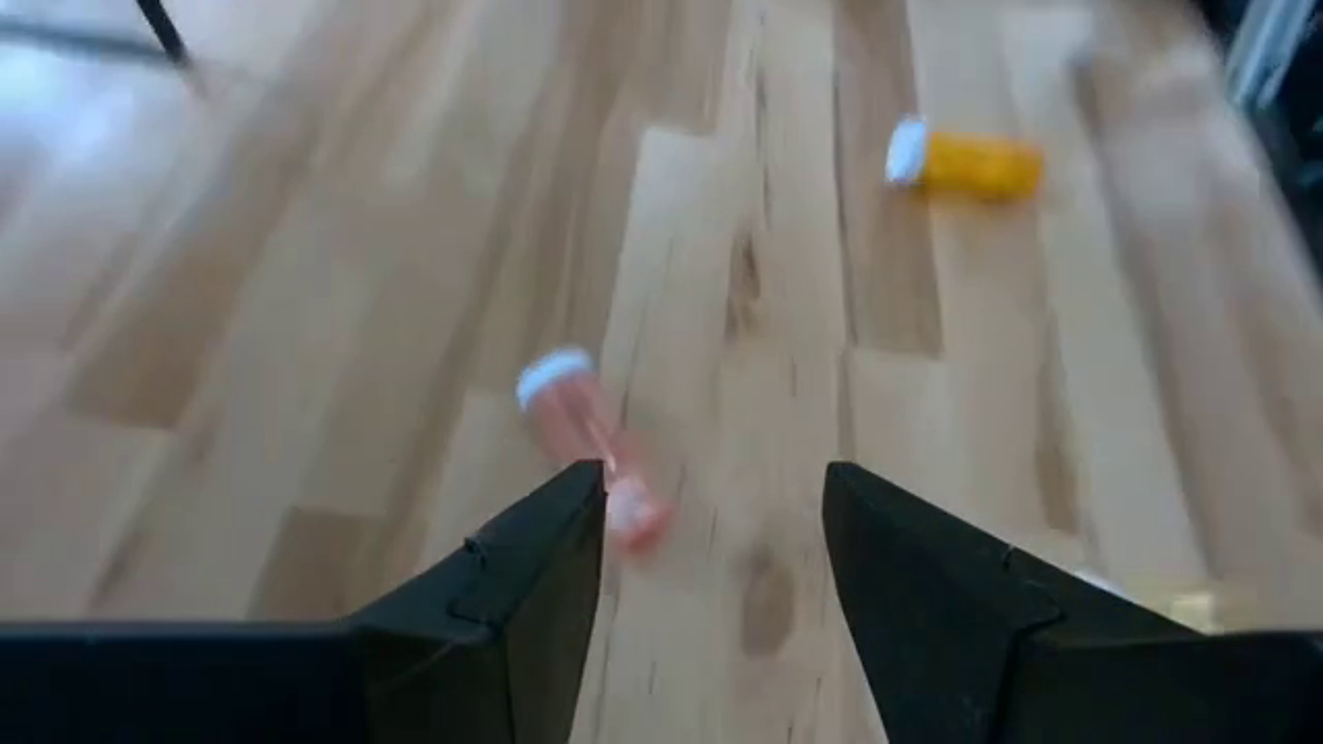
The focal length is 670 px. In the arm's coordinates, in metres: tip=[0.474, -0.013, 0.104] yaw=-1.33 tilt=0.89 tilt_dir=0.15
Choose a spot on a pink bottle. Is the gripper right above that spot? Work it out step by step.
Pink bottle: pixel (563, 401)
Spot straight below the gripper: (662, 623)
Error right in the picture ≈ -0.035 m
Error up in the picture ≈ 0.071 m
Picture right, in the arm's axes = (cos(yaw), sin(yaw)) = (cos(-1.33), sin(-1.33)) = (0.238, -0.971)
Picture up, in the arm's axes = (-sin(yaw), cos(yaw)) = (0.971, 0.238)
Move = error right × picture right + error up × picture up = -0.035 × (0.238, -0.971) + 0.071 × (0.971, 0.238) = (0.061, 0.051) m
New position = tip + move = (0.474, -0.013) + (0.061, 0.051) = (0.535, 0.038) m
Distance to move = √(0.061² + 0.051²) = 0.080 m
Lined up (within 0.02 m)? 0.080 ≥ 0.02, so no
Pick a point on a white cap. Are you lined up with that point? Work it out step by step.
White cap: pixel (567, 360)
Spot straight below the gripper: (662, 623)
Error right in the picture ≈ -0.033 m
Error up in the picture ≈ 0.074 m
Picture right, in the arm's axes = (cos(yaw), sin(yaw)) = (cos(-1.33), sin(-1.33)) = (0.238, -0.971)
Picture up, in the arm's axes = (-sin(yaw), cos(yaw)) = (0.971, 0.238)
Move = error right × picture right + error up × picture up = -0.033 × (0.238, -0.971) + 0.074 × (0.971, 0.238) = (0.064, 0.050) m
New position = tip + move = (0.474, -0.013) + (0.064, 0.050) = (0.538, 0.037) m
Distance to move = √(0.064² + 0.050²) = 0.081 m
Lined up (within 0.02 m)? 0.081 ≥ 0.02, so no
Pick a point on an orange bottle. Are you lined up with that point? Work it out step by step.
Orange bottle: pixel (985, 166)
Spot straight below the gripper: (662, 623)
Error right in the picture ≈ 0.140 m
Error up in the picture ≈ 0.188 m
Picture right, in the arm's axes = (cos(yaw), sin(yaw)) = (cos(-1.33), sin(-1.33)) = (0.238, -0.971)
Picture up, in the arm's axes = (-sin(yaw), cos(yaw)) = (0.971, 0.238)
Move = error right × picture right + error up × picture up = 0.140 × (0.238, -0.971) + 0.188 × (0.971, 0.238) = (0.216, -0.091) m
New position = tip + move = (0.474, -0.013) + (0.216, -0.091) = (0.690, -0.104) m
Distance to move = √(0.216² + (-0.091)²) = 0.234 m
Lined up (within 0.02 m)? 0.234 ≥ 0.02, so no
